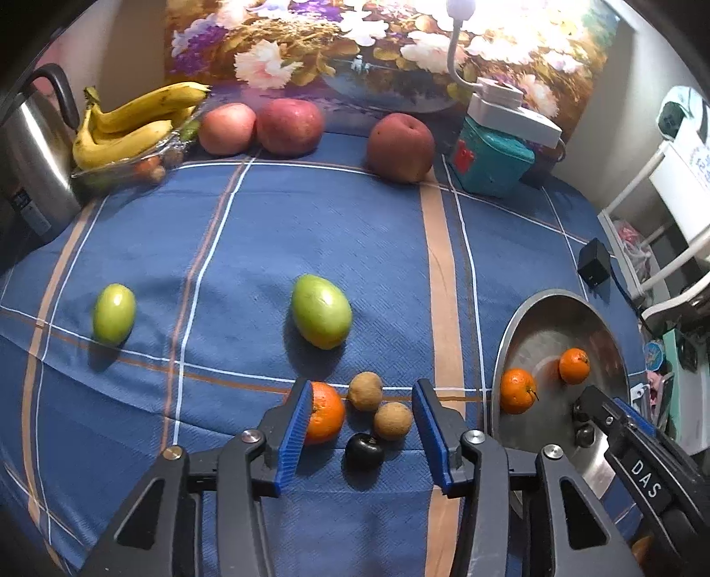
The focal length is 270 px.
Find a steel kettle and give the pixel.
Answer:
[30, 147]

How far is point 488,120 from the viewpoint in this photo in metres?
0.216

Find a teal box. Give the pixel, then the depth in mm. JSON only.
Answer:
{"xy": [488, 160], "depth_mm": 248}

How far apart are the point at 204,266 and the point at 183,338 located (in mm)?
64

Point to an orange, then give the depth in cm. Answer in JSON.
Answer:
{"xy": [325, 420], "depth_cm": 14.8}

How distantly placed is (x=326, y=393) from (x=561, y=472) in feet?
0.426

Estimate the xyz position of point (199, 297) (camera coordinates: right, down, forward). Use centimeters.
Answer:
(-12.8, -1.2, 19.2)

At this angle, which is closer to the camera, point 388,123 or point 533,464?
point 533,464

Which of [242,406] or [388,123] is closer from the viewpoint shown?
[242,406]

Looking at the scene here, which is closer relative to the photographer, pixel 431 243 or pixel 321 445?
pixel 321 445

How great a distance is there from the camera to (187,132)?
0.740ft

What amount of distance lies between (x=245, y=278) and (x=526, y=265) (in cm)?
28.7

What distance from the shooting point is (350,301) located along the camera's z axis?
0.208 meters

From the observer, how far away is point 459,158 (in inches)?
11.24

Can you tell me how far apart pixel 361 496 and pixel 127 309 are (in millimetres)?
225

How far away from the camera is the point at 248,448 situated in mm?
70

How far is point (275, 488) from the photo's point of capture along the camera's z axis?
6.2 cm

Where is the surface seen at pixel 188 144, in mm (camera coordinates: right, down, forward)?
(-205, -202, 233)

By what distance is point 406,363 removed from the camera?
0.198 metres

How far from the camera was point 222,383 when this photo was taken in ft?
0.562

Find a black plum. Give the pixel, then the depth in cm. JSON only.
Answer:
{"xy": [364, 451], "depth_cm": 15.4}
